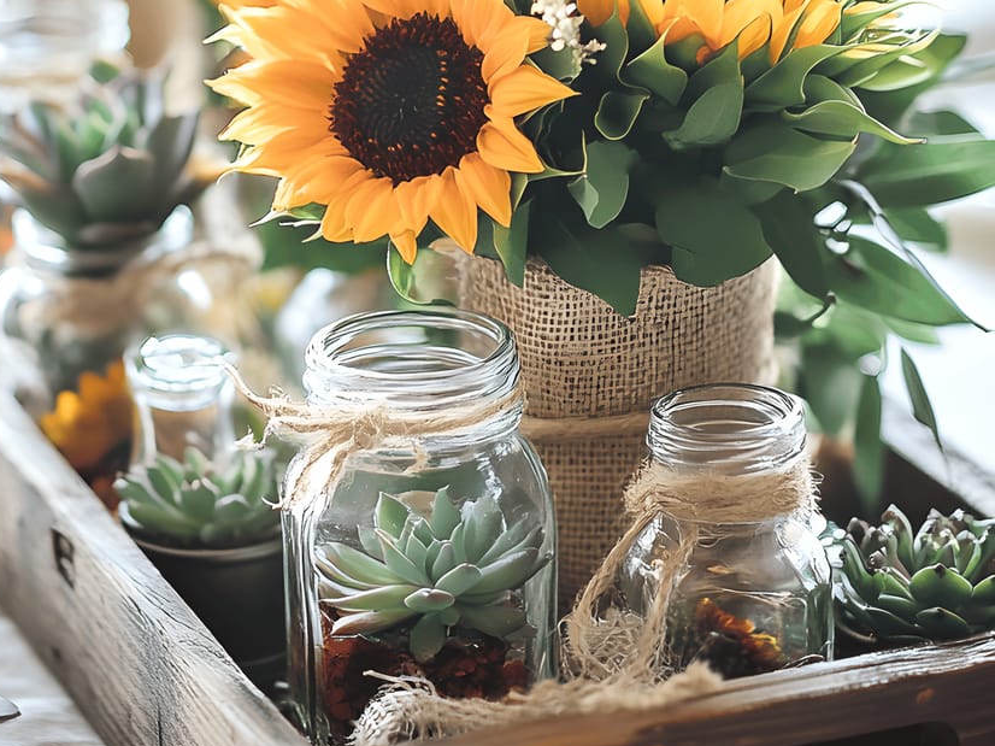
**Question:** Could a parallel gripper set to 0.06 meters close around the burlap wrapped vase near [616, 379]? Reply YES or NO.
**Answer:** NO

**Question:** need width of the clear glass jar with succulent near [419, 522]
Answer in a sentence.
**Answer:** I'd say 0.082 meters.

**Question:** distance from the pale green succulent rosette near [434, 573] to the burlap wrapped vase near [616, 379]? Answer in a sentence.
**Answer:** I'd say 0.109 meters.

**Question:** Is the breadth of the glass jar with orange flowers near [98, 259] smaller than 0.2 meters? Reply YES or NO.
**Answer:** YES

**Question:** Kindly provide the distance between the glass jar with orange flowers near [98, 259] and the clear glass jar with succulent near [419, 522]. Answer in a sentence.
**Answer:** I get 0.266 meters.

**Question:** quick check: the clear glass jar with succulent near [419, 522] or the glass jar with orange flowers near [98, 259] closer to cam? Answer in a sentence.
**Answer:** The clear glass jar with succulent is closer.

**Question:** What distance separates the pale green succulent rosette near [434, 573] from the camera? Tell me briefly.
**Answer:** Around 0.830 meters.

